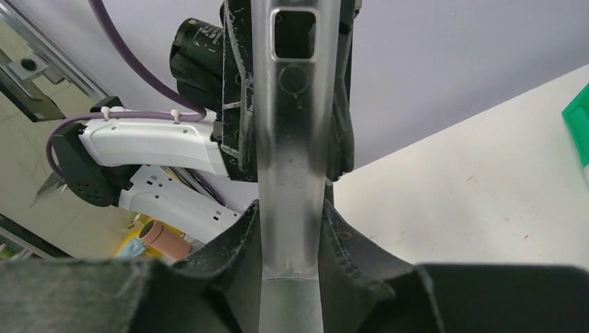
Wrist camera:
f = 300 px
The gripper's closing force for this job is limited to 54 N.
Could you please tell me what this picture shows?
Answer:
It shows a white and black robot arm with a purple cable behind a metallic grey vertical part, with dark gripper parts at the bottom edge and a pale surface to the right.
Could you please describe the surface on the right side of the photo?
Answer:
It is a plain, pale surface with a few small specks on it.
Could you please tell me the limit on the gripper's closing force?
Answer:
The gripper's closing force is limited to 54 N.
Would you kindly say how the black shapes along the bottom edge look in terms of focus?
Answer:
Rather soft and blurry.
Tell me which of the point at column 291, row 173 and pixel column 198, row 225 is more distant from the lens.
Answer:
pixel column 198, row 225
